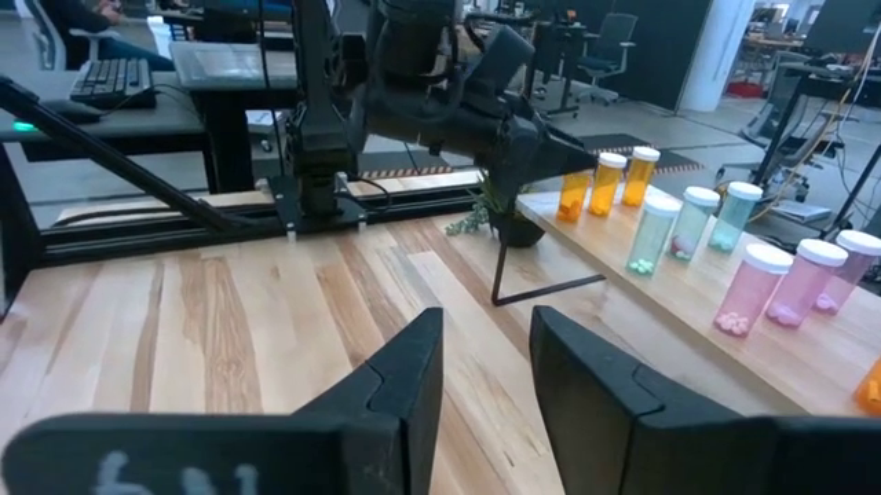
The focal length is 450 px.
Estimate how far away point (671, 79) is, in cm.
523.7
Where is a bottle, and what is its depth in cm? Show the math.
Pixel: (766, 263)
Edge pixels: (733, 335), (772, 247)
Span in the image = sqrt((772 - 733)^2 + (335 - 247)^2) = 96 px
Real span: about 6.5 cm
Depth = focal length * real span / span in the image = 450 * 6.5 / 96 = 30.5 cm
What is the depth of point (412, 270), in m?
0.623
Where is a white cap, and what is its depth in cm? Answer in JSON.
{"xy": [818, 252], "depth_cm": 29.3}
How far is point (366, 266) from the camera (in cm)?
62.0
